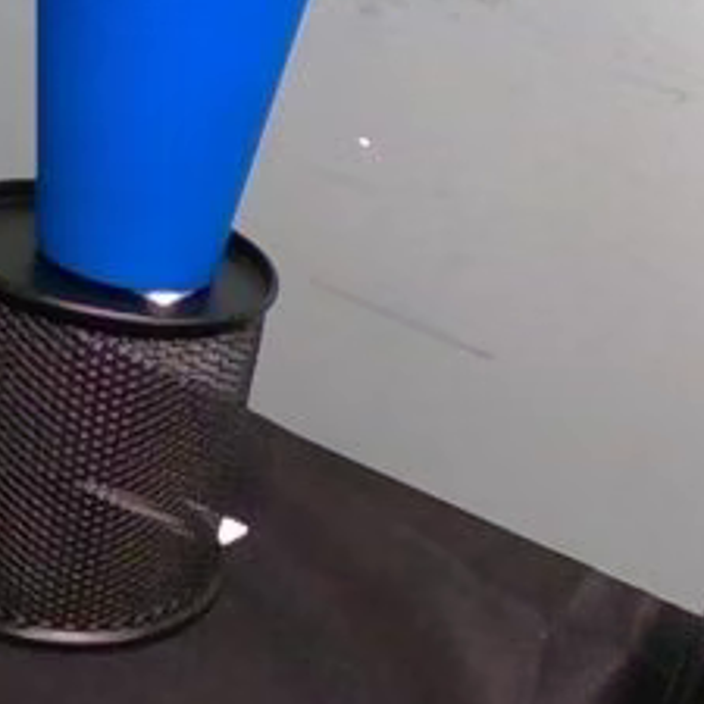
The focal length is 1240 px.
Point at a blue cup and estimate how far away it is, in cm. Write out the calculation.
Pixel: (173, 4)
Endpoints: (38, 62), (261, 133)
Apparent span = sqrt((261 - 38)^2 + (133 - 62)^2) = 234 px
Actual span ≈ 5.1 cm
Distance from the camera = focal length * actual span / apparent span = 1240 * 5.1 / 234 = 27.0 cm
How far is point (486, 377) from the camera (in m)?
0.721
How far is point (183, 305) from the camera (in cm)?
29.6
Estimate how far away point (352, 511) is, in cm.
42.3
